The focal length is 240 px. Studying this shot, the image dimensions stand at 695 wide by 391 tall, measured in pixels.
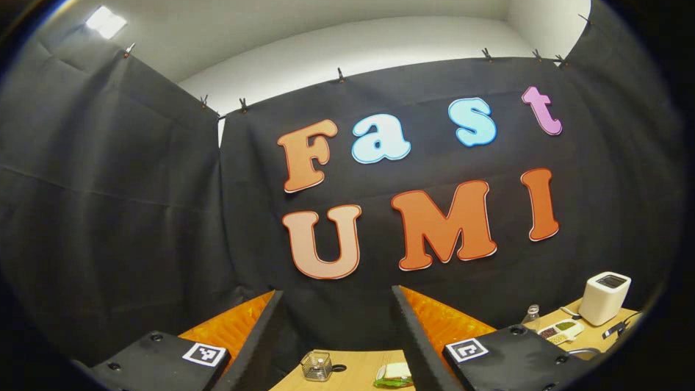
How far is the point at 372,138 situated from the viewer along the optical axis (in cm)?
77.5

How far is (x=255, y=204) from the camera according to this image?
0.845 metres

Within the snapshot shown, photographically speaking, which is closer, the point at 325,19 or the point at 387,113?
the point at 387,113

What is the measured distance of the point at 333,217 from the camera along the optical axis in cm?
75.8

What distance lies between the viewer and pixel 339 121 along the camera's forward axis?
2.729 ft

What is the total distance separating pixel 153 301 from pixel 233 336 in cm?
65.4

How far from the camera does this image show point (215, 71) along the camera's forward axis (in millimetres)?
1983

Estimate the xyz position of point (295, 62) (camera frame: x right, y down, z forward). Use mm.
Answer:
(-449, -1370, 1741)

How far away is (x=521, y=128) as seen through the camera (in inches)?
24.48

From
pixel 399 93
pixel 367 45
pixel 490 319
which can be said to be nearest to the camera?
pixel 490 319

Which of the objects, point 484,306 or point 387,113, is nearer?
point 484,306

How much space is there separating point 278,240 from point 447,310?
0.770 meters

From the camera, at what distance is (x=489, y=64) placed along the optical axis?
719 millimetres

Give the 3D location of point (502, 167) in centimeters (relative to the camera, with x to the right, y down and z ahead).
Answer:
(50.4, -9.5, 62.6)

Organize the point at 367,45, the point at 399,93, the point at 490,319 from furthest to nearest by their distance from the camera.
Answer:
the point at 367,45 > the point at 399,93 > the point at 490,319

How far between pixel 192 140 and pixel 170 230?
0.465 metres

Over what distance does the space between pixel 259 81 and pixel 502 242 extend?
2.185 meters

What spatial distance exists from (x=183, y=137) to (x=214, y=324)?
0.946 m

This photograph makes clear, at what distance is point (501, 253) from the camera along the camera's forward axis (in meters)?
0.584

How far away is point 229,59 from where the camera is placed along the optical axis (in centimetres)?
197.0

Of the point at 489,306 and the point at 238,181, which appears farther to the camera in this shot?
the point at 238,181

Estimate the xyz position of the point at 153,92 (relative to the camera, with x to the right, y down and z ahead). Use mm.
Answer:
(-747, -446, 575)

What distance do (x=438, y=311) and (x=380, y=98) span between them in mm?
862
